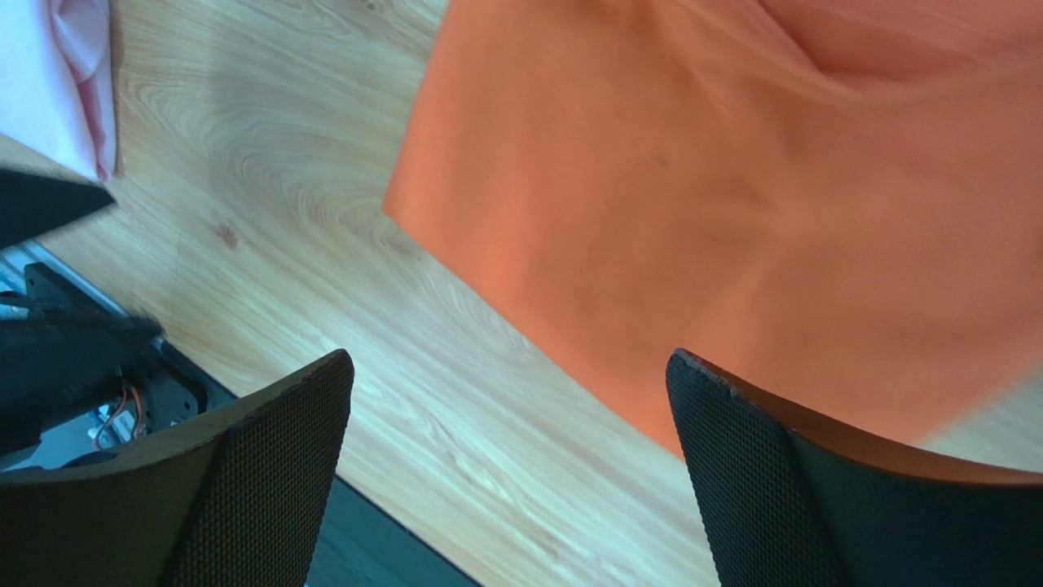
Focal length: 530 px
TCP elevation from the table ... 3.2 inches
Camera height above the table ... 8.0 inches
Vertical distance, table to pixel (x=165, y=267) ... 0.0 inches
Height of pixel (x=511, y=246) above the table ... 0.6 inches
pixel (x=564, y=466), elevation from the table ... 0.0 inches
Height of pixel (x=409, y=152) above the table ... 0.6 inches
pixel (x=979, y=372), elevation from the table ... 0.6 inches
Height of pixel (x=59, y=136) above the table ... 0.8 inches
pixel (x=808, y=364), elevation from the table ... 0.6 inches
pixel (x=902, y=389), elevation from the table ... 0.7 inches
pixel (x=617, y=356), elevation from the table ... 0.8 inches
